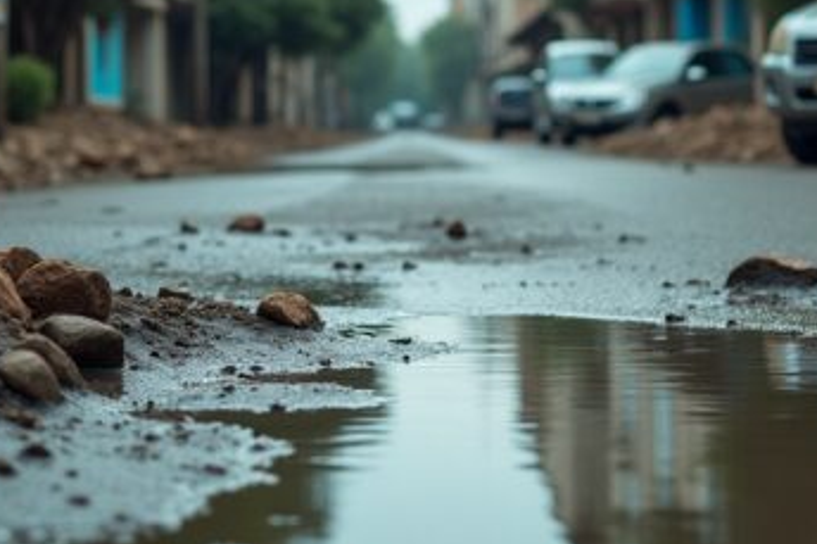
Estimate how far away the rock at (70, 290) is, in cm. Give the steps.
Opposite edges: (16, 287), (112, 292)
Physical span ≈ 21.1 cm
Apparent span = √((112 − 16)² + (292 − 287)²) = 96 px
Focal length ≈ 1980 px
Distance = focal length × physical span / apparent span = 1980 × 21.1 / 96 = 435.2 cm
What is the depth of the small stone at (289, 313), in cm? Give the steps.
Opposite edges: (255, 309), (324, 323)
Physical span ≈ 17.5 cm
Apparent span = √((324 − 255)² + (323 − 309)²) = 70 px
Distance = focal length × physical span / apparent span = 1980 × 17.5 / 70 = 495.0 cm
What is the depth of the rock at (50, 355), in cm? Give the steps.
Opposite edges: (25, 332), (84, 386)
Physical span ≈ 14.7 cm
Apparent span = √((84 − 25)² + (386 − 332)²) = 80 px
Distance = focal length × physical span / apparent span = 1980 × 14.7 / 80 = 363.8 cm
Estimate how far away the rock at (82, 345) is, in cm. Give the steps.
Opposite edges: (40, 331), (125, 338)
Physical span ≈ 17.2 cm
Apparent span = √((125 − 40)² + (338 − 331)²) = 85 px
Distance = focal length × physical span / apparent span = 1980 × 17.2 / 85 = 400.7 cm
